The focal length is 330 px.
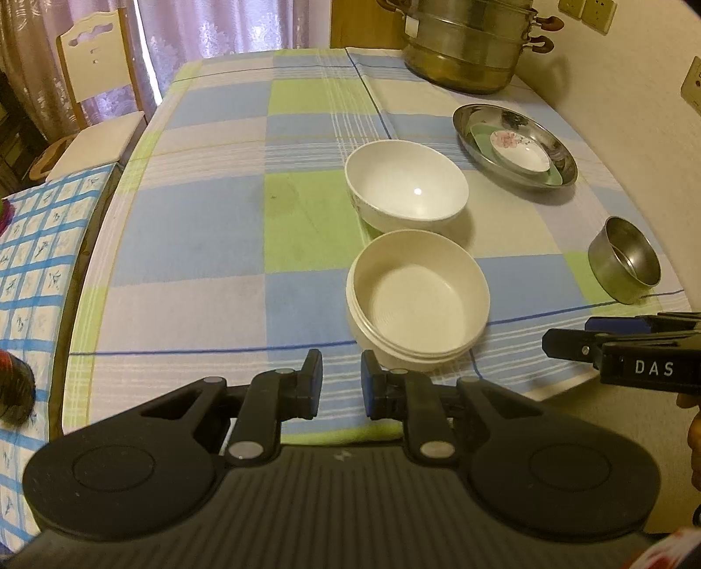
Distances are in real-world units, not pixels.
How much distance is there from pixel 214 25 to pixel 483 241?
1.605m

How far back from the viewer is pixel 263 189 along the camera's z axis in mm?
369

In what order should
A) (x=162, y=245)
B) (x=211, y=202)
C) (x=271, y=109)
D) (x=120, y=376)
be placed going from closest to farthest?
(x=120, y=376) → (x=162, y=245) → (x=211, y=202) → (x=271, y=109)

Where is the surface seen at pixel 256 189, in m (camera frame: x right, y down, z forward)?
(-0.102, -0.105, 0.368)

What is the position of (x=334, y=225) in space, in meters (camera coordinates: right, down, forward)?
(-0.009, -0.056, 0.344)

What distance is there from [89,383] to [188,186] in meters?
0.261

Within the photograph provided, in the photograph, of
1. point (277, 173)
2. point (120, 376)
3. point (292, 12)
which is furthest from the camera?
point (292, 12)

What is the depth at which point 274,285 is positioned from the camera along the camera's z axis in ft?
0.984

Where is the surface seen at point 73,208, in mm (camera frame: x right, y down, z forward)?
(-793, -203, 703)

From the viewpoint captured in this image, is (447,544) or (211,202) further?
(211,202)

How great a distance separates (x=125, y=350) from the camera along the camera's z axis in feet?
0.824

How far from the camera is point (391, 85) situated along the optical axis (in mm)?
548

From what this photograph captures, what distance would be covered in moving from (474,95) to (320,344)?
0.599 meters

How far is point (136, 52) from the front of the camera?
1058 millimetres

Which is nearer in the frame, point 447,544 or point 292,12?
point 447,544

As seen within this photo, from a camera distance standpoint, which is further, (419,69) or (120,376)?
(419,69)

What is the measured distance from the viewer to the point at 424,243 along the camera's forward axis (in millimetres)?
287

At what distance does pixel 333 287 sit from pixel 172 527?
0.888 feet

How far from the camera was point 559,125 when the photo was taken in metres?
0.539

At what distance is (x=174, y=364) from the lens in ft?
0.823

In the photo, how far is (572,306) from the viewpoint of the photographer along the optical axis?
0.990 ft

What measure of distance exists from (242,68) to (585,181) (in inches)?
28.10

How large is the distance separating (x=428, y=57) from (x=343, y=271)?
1.650 feet
